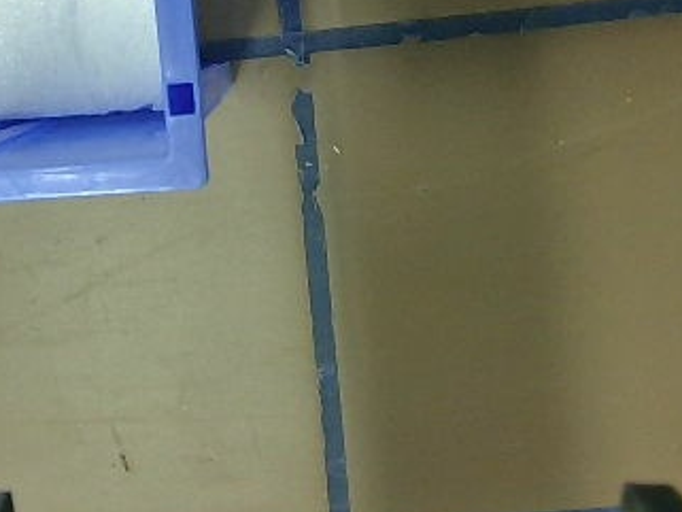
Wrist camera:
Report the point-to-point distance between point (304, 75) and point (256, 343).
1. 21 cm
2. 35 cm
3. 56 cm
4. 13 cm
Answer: 4.
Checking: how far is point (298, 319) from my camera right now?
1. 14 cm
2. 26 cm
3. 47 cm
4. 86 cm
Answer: 3.
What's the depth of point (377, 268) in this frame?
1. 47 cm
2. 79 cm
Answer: 1.
